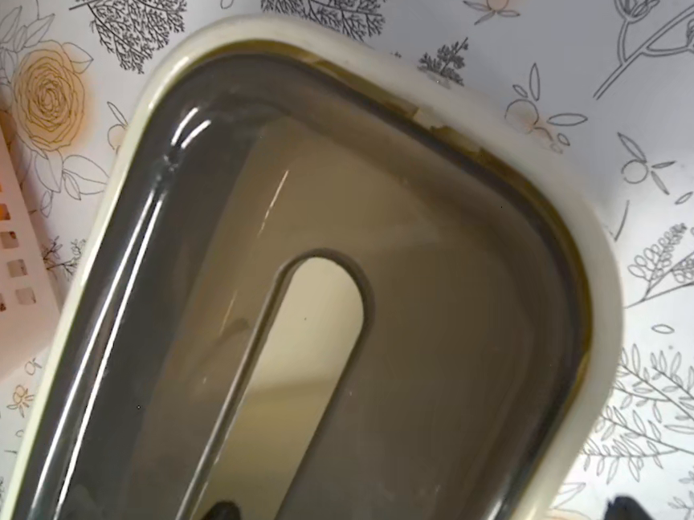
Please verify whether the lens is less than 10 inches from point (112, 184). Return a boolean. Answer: true
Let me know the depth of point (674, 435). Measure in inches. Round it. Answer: 6
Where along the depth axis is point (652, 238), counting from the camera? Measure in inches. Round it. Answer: 6
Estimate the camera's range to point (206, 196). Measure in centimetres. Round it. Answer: 13
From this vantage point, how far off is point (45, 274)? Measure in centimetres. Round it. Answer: 24
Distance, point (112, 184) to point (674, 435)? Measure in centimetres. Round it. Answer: 17
